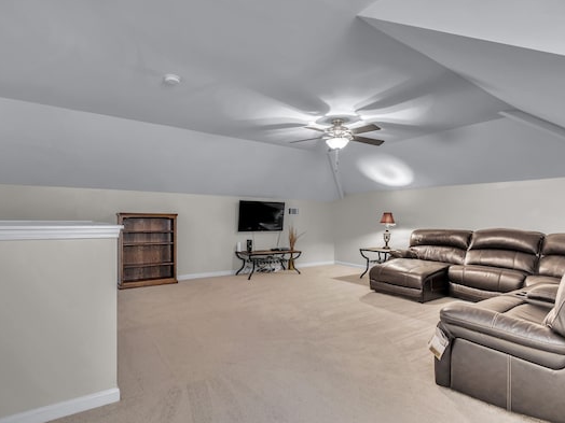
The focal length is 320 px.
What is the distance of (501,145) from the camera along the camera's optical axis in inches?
181

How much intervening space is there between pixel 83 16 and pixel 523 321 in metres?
3.55

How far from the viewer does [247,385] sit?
92.3 inches

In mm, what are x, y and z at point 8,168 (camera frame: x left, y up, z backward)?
(3751, 593, -4351)

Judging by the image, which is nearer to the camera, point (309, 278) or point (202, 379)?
point (202, 379)

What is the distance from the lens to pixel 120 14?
83.6 inches

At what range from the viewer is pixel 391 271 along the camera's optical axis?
4.92 meters

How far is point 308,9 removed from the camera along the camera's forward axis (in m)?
2.07

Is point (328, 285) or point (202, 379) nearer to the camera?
point (202, 379)

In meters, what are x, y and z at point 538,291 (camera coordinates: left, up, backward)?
(-2.15, -0.67, -2.71)

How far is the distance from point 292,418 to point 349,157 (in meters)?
5.24

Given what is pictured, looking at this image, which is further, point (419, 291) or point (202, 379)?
point (419, 291)

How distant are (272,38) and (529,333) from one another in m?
2.65

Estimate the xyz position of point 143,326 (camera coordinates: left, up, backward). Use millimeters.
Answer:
(1518, -1261, -3530)

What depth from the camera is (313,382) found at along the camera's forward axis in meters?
2.40

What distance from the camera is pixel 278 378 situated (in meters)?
2.45

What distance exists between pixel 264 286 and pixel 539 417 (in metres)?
4.04

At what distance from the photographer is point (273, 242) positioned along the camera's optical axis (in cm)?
729

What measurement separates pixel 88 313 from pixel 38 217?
3680mm

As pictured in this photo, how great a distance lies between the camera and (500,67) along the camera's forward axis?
2.17m

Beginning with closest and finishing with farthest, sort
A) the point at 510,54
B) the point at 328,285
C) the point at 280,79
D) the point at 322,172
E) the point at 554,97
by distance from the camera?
the point at 510,54
the point at 554,97
the point at 280,79
the point at 328,285
the point at 322,172

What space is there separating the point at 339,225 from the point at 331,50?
5850 mm

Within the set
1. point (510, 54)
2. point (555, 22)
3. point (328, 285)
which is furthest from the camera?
point (328, 285)
